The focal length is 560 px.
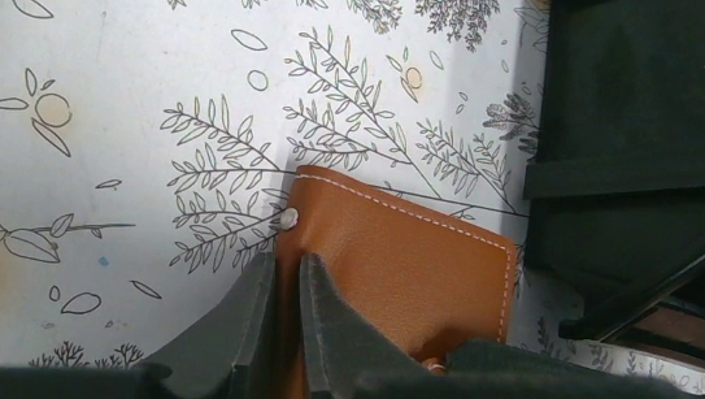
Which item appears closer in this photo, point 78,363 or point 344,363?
point 344,363

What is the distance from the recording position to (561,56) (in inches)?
9.32

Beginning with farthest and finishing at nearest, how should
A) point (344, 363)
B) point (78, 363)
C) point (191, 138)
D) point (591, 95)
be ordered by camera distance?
point (591, 95)
point (191, 138)
point (78, 363)
point (344, 363)

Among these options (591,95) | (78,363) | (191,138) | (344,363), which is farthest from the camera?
(591,95)

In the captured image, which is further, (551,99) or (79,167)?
(551,99)

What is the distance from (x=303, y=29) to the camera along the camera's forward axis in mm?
164

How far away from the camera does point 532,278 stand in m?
0.228

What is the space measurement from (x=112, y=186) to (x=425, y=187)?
0.344 feet

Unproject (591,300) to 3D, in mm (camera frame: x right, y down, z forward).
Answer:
(82, 35, 202)

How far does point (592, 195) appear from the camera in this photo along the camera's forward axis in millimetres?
203

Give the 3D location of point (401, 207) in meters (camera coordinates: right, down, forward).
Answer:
(0.014, 0.002, 0.165)

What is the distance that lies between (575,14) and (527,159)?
63 millimetres

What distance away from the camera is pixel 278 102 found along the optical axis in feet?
0.514

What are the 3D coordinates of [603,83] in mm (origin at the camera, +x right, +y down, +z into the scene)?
(93, -43, 217)

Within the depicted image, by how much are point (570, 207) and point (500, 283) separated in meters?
0.053

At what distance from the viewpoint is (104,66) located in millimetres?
126

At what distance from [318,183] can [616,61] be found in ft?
0.431

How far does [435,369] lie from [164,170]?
95mm

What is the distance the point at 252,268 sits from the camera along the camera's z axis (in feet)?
0.424

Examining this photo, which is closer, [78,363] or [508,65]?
[78,363]

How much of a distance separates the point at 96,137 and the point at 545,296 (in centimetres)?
18.3

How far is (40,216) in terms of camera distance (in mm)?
116

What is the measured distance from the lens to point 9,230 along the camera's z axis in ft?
0.366
